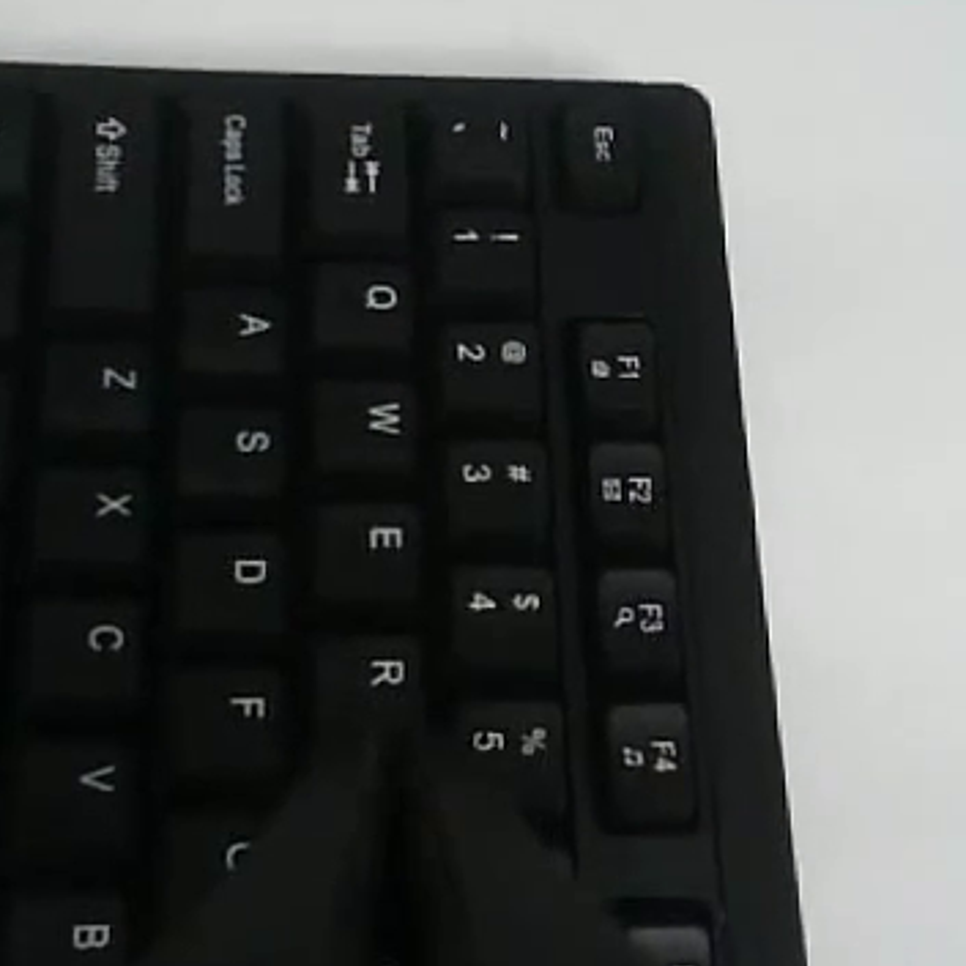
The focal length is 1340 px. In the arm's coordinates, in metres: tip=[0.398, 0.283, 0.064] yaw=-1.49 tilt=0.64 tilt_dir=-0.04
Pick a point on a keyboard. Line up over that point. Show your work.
Keyboard: pixel (105, 466)
Where the gripper would land: (342, 900)
Gap right in the image ~ -0.034 m
Gap up in the image ~ 0.057 m
Image right, in the arm's axes = (cos(yaw), sin(yaw)) = (cos(-1.49), sin(-1.49)) = (0.081, -0.997)
Image up, in the arm's axes = (-sin(yaw), cos(yaw)) = (0.997, 0.081)
Move = gap right * image right + gap up * image up = -0.034 * (0.081, -0.997) + 0.057 * (0.997, 0.081) = (0.054, 0.039) m
Target = tip + move = (0.398, 0.283) + (0.054, 0.039) = (0.452, 0.322) m
Distance to move = sqrt(0.054**2 + 0.039**2) = 0.067 m
Lined up already (within 0.02 m)? 0.067 >= 0.02, so no
